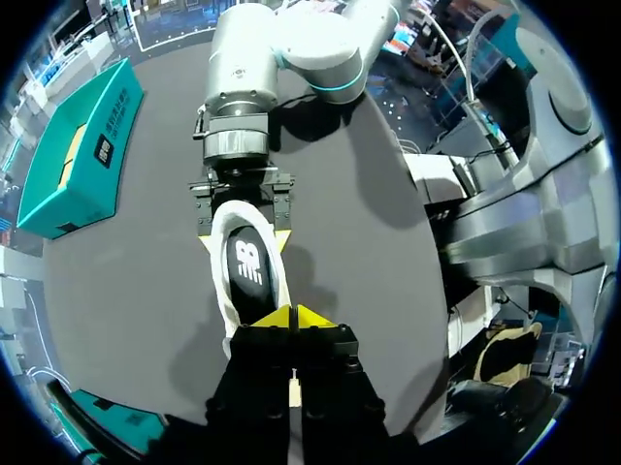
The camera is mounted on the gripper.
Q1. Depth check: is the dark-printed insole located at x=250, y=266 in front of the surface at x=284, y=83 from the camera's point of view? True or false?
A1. true

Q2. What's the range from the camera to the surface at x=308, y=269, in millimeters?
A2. 309mm

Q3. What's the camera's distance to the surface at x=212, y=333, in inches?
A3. 10.3in

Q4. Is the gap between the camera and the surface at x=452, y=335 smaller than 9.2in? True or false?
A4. false

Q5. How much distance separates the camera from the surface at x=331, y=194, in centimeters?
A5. 34.5cm

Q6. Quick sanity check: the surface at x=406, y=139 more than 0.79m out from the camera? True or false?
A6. true

